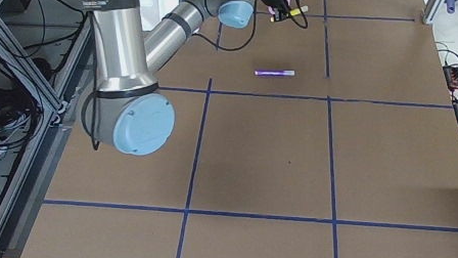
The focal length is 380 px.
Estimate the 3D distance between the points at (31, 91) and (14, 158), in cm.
35.1
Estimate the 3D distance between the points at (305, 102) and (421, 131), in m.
0.369
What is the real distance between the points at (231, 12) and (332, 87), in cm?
50.6
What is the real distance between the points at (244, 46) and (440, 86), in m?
0.685
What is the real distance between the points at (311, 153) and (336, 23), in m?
0.580
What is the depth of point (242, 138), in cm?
115.1
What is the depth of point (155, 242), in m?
0.978
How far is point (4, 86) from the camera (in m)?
2.171
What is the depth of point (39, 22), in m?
2.450
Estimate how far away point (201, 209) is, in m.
1.029
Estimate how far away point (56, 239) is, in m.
0.982
